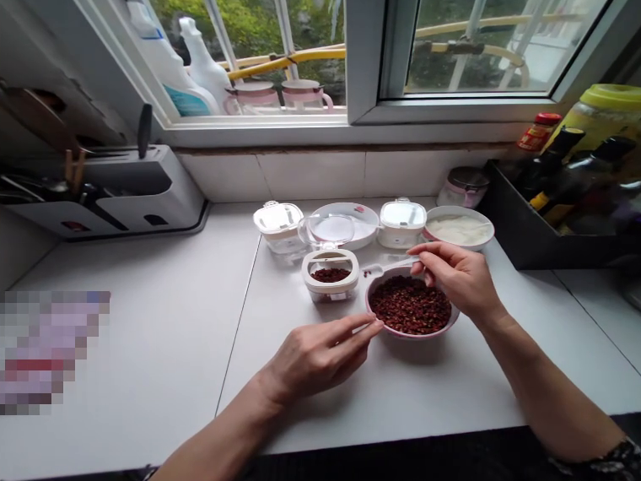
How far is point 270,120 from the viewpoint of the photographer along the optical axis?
0.475 m

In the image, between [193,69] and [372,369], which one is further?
[193,69]

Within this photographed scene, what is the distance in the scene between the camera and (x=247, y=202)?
608 millimetres

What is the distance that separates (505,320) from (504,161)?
39.0 centimetres

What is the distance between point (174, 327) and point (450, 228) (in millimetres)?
494

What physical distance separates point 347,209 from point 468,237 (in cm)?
22.2

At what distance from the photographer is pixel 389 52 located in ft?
1.152

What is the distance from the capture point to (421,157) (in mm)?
517

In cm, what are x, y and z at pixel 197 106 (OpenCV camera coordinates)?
(-22.9, -33.6, 50.3)

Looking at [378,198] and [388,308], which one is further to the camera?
[378,198]

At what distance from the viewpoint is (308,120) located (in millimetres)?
465

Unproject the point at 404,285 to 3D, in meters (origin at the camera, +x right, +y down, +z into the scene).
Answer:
(0.125, 0.087, 0.390)

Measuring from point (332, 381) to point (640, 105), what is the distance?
1.991 ft

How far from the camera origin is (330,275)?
1.374 ft

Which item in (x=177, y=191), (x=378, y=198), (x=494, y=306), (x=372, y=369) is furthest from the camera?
(x=378, y=198)

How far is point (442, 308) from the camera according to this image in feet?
1.147

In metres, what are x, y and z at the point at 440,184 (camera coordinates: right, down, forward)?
(0.266, -0.164, 0.545)

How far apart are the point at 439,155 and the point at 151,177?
522 mm

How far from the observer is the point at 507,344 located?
25.0 cm

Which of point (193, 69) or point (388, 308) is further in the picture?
point (193, 69)

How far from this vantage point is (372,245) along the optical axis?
0.480 metres

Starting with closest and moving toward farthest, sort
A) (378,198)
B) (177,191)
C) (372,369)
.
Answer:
(372,369), (177,191), (378,198)

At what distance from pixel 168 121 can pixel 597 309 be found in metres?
0.803
